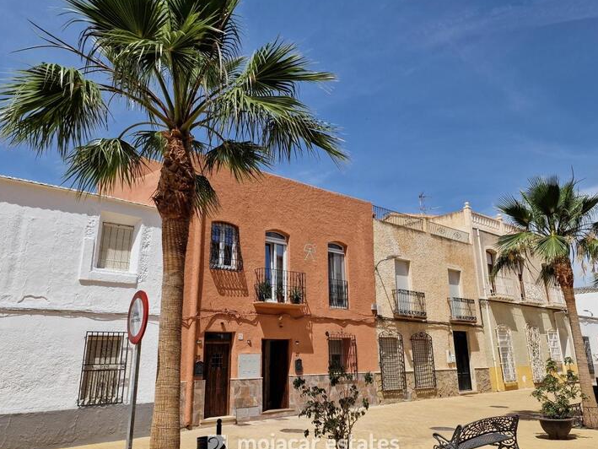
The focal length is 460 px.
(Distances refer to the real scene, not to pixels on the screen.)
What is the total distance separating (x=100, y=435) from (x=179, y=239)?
681cm

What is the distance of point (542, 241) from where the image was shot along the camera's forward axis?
12.1 meters

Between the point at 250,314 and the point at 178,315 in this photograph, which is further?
the point at 250,314

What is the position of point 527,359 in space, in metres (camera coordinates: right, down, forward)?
(12.01, 7.11, 24.42)

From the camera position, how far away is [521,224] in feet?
42.1

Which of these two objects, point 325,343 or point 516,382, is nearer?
point 325,343

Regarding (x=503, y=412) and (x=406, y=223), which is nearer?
(x=503, y=412)

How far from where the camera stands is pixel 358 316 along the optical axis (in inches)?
672

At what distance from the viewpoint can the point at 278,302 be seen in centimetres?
1456

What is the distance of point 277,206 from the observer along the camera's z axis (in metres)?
15.7

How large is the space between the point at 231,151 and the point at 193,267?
648 cm

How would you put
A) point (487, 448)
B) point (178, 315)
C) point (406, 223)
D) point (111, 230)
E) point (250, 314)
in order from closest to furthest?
point (178, 315) → point (487, 448) → point (111, 230) → point (250, 314) → point (406, 223)

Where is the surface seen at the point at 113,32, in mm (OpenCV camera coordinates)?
(-2183, -2256, 5439)

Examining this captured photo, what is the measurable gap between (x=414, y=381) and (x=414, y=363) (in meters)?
0.70

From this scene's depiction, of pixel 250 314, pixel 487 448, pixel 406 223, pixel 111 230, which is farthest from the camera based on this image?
pixel 406 223

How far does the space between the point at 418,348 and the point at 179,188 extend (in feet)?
51.4

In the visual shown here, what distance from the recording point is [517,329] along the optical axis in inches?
955

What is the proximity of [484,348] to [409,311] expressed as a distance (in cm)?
599

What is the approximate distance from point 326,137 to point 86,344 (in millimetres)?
7542

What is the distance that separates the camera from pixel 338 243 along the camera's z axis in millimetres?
17519

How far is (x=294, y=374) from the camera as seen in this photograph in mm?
14763

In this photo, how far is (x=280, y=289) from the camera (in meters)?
15.0

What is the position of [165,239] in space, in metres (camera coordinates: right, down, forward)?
(-1.68, 0.19, 5.86)
